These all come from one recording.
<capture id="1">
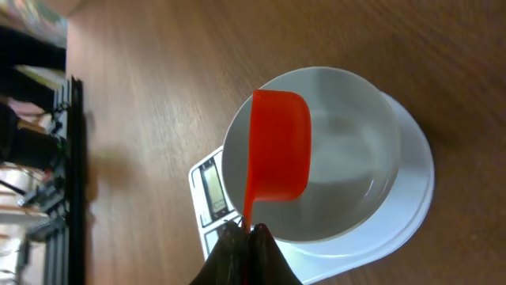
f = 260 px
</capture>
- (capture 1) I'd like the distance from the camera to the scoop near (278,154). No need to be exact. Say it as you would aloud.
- One hundred millimetres.
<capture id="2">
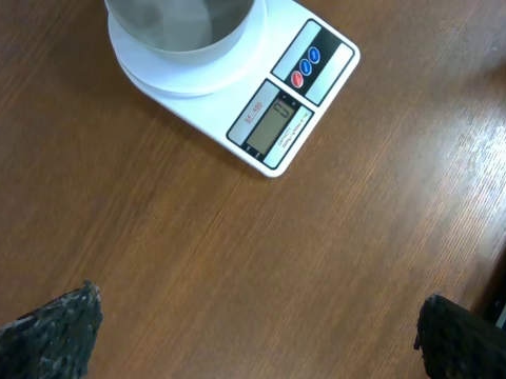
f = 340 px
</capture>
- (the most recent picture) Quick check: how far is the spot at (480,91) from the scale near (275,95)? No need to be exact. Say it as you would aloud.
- Two hundred seven millimetres.
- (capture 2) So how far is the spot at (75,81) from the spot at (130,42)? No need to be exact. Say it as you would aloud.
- Eighty-three millimetres.
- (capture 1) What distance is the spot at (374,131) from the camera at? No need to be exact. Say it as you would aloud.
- One hundred eighty-two millimetres.
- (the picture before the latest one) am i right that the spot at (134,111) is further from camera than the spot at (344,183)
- Yes.
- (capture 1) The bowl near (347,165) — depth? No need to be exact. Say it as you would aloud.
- One hundred ninety millimetres.
